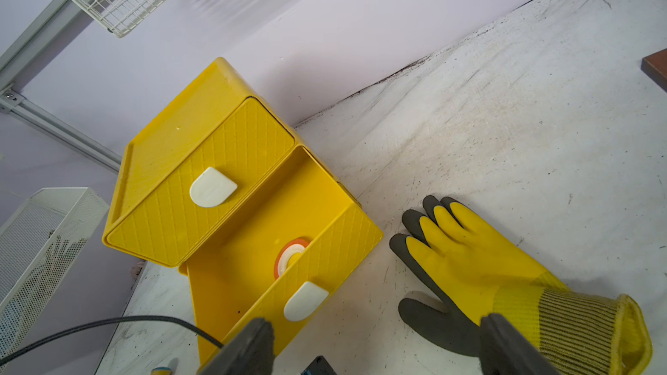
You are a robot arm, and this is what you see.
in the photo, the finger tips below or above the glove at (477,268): below
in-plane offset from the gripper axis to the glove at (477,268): 10.3 centimeters to the right; 12.2 centimeters down
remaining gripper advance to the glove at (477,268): 15.1 centimeters
